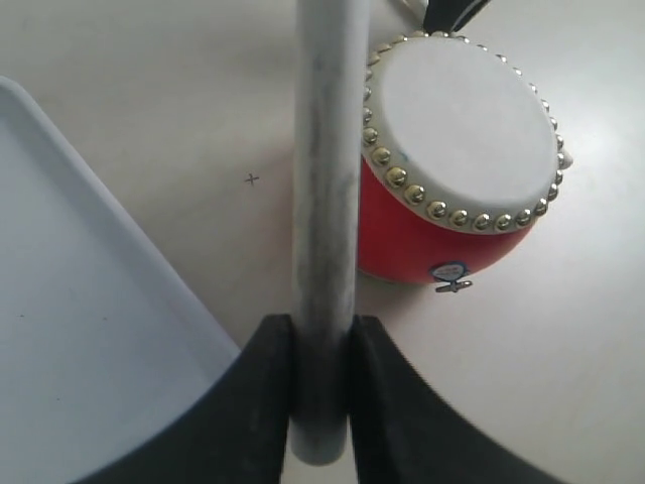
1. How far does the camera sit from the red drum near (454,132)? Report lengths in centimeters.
24.8 cm or so.
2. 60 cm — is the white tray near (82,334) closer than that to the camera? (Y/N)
Y.
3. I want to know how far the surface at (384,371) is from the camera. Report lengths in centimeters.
The depth is 8.9 cm.
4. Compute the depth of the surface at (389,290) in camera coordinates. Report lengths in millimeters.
Close to 319 mm.
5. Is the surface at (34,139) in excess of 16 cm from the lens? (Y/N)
Y.
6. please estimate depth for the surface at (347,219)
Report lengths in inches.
Around 4.0 in.
